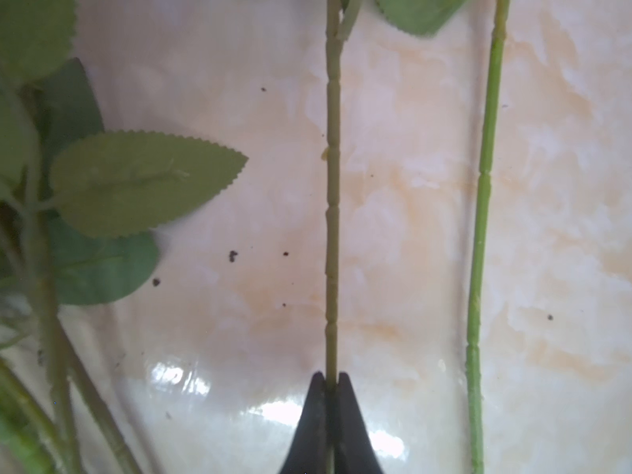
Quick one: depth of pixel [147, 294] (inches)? About 4.1 inches
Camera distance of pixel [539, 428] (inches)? About 4.9 inches
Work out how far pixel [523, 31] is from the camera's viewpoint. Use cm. About 11.3 centimeters
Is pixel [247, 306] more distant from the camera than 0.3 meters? No
